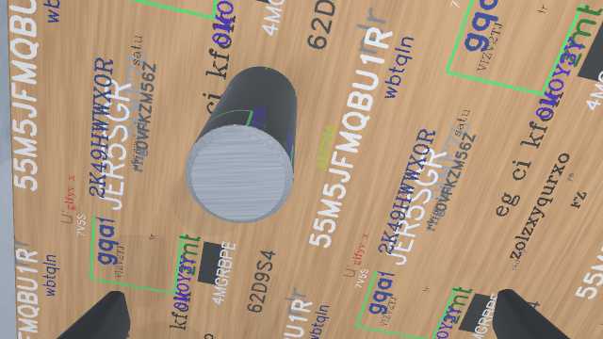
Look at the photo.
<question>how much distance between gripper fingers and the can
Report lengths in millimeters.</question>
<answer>About 116 millimetres.</answer>
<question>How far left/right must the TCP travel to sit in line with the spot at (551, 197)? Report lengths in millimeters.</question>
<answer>Right by 196 millimetres.</answer>
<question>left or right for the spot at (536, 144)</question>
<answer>Right.</answer>
